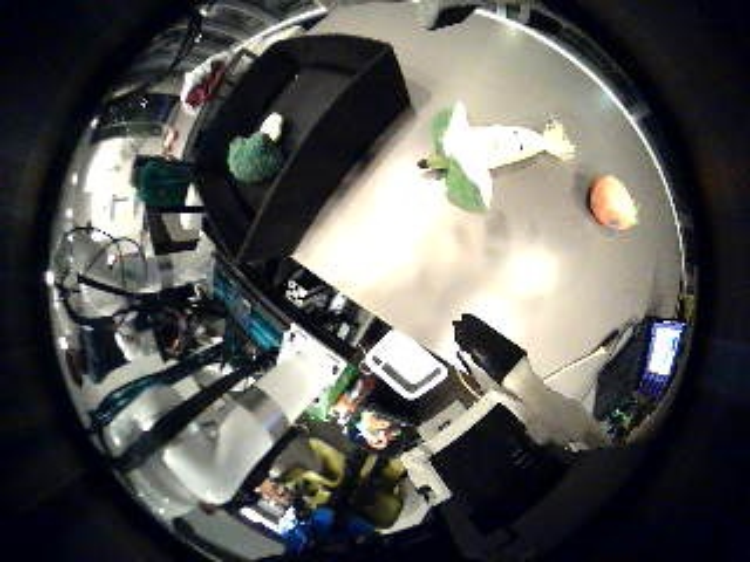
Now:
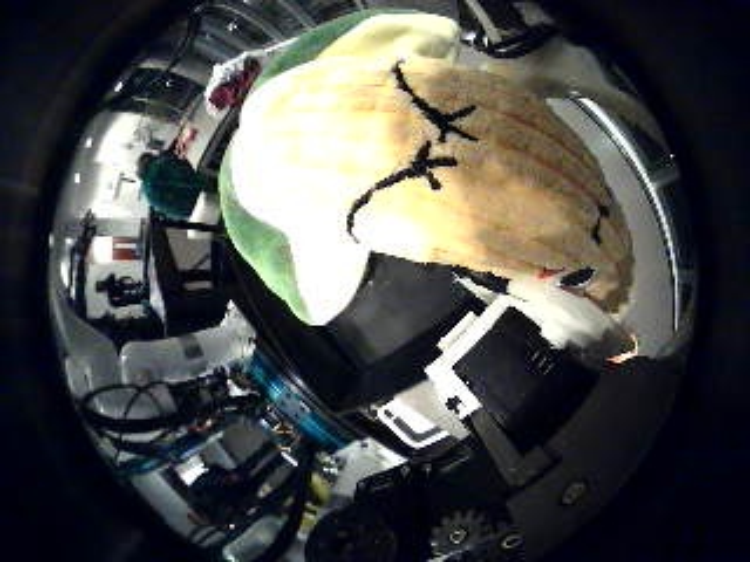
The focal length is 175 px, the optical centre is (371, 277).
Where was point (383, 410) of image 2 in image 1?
[370, 356]
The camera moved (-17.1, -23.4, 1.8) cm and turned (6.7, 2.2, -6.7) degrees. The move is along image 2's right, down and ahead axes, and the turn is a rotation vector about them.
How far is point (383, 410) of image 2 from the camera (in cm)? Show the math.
In image 1: (370, 356)
Lens distortion: too large to triangulate
Depth by eye ≈ 89.5 cm
